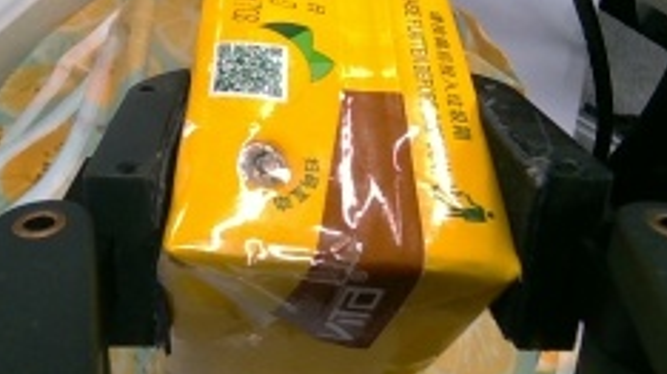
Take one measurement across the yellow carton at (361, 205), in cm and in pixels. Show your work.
True span ~ 4.2 cm
Edge pixels: (178, 180), (505, 225)
Span in pixels = sqrt((505 - 178)**2 + (225 - 180)**2) = 330 px
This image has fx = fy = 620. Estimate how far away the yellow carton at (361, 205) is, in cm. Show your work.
Depth = focal length * true span / span in pixels = 620 * 4.2 / 330 = 7.9 cm
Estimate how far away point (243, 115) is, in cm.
8.4
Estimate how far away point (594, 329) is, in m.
0.07
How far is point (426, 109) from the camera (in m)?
0.09
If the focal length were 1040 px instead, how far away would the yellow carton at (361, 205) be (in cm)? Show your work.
Depth = focal length * true span / span in pixels = 1040 * 4.2 / 330 = 13.2 cm
